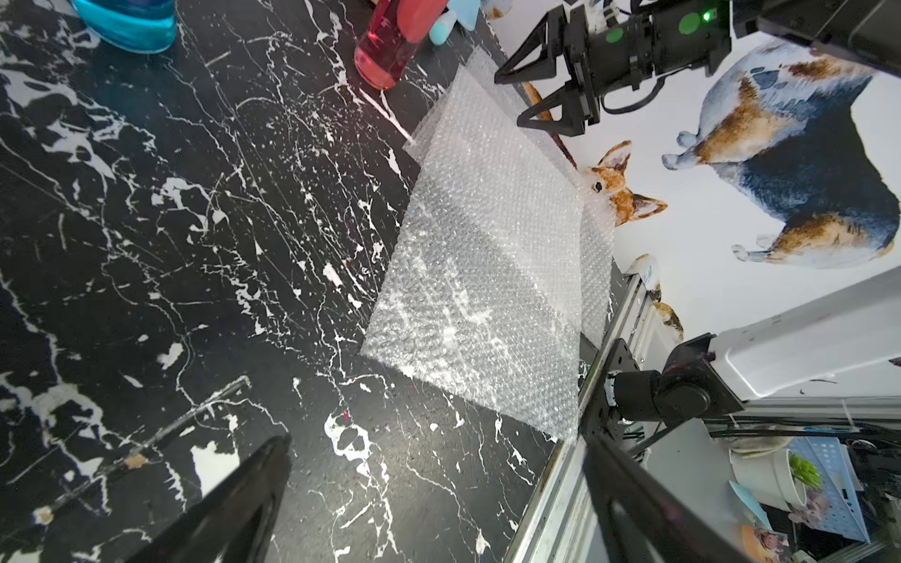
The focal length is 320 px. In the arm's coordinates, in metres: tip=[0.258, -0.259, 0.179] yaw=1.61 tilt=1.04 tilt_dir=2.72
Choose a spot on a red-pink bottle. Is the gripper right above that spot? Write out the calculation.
Red-pink bottle: pixel (401, 22)
Going straight down, the gripper lands at: (294, 436)
Gap right in the image ≈ 0.015 m
Gap up in the image ≈ 0.332 m
Image right, in the arm's axes = (cos(yaw), sin(yaw)) = (cos(1.61), sin(1.61)) = (-0.039, 0.999)
Image up, in the arm's axes = (-sin(yaw), cos(yaw)) = (-0.999, -0.039)
Move = gap right × image right + gap up × image up = 0.015 × (-0.039, 0.999) + 0.332 × (-0.999, -0.039) = (-0.332, 0.002) m
New position = tip + move = (0.258, -0.259) + (-0.332, 0.002) = (-0.074, -0.257) m
Length of the move = √((-0.332)² + 0.002²) = 0.332 m
Lined up (within 0.02 m)? 0.332 ≥ 0.02, so no
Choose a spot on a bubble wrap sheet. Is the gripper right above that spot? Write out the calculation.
Bubble wrap sheet: pixel (477, 321)
Going straight down, the gripper lands at: (294, 436)
Gap right in the image ≈ 0.172 m
Gap up in the image ≈ 0.105 m
Image right, in the arm's axes = (cos(yaw), sin(yaw)) = (cos(1.61), sin(1.61)) = (-0.039, 0.999)
Image up, in the arm's axes = (-sin(yaw), cos(yaw)) = (-0.999, -0.039)
Move = gap right × image right + gap up × image up = 0.172 × (-0.039, 0.999) + 0.105 × (-0.999, -0.039) = (-0.112, 0.168) m
New position = tip + move = (0.258, -0.259) + (-0.112, 0.168) = (0.146, -0.091) m
Length of the move = √((-0.112)² + 0.168²) = 0.202 m
Lined up (within 0.02 m)? 0.202 ≥ 0.02, so no
